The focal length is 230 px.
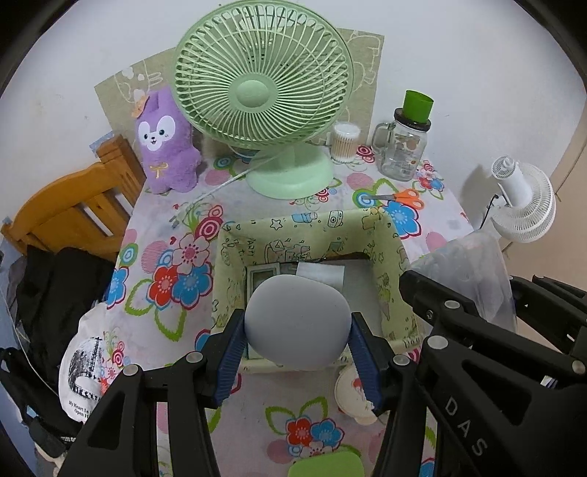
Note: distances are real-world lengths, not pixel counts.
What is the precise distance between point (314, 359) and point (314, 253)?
202 mm

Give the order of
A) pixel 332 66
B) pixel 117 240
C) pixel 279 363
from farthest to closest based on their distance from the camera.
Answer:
pixel 117 240, pixel 332 66, pixel 279 363

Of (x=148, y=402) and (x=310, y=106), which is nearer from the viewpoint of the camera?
(x=148, y=402)

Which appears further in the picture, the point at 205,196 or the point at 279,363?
the point at 205,196

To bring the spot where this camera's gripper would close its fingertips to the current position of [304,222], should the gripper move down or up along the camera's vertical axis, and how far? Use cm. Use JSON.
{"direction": "up", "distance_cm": 7.2}

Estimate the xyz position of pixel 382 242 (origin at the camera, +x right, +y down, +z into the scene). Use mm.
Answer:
(104, -17, 255)

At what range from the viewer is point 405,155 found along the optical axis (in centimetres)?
36.1

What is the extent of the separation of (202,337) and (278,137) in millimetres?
280

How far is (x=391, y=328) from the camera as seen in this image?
0.234 meters

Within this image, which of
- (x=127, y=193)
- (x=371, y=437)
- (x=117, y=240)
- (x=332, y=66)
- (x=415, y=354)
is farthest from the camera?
(x=117, y=240)

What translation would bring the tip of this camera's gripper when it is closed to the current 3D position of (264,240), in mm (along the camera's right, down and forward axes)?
(-36, -53, 129)

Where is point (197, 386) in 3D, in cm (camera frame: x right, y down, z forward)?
(-3.4, 4.5, 6.2)

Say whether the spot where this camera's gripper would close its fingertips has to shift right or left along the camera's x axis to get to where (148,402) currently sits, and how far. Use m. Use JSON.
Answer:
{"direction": "left", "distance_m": 0.053}

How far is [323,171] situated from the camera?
1.337 feet

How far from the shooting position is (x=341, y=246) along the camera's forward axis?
0.287 metres

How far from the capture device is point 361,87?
36.3cm

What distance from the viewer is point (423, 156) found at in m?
0.474

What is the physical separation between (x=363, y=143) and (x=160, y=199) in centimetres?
49.1

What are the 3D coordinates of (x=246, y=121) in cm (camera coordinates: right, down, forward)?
(-5.8, -15.8, 22.7)

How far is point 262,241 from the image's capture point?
0.263 m

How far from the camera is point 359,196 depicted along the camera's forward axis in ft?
1.299

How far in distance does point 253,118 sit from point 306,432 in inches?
14.81

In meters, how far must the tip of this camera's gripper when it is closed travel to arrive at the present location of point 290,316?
0.028

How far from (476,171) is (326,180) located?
63.5 centimetres

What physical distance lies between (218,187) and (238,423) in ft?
1.324

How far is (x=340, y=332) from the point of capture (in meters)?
0.102

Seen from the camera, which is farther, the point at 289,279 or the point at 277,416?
the point at 277,416
